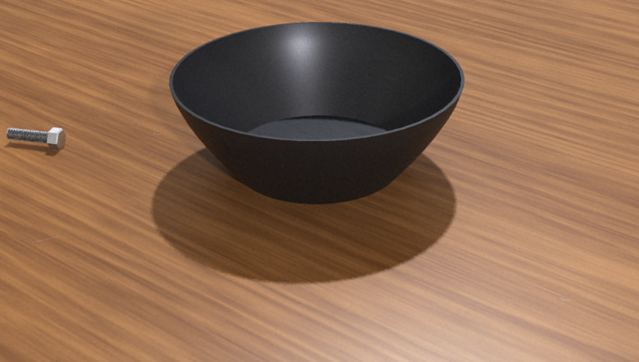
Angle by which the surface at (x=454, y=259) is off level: 0 deg
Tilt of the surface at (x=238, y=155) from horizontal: 62 deg
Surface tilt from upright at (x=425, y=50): 16 deg
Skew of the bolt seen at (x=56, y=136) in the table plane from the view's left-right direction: 14 deg
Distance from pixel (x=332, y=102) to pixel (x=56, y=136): 3.7 inches
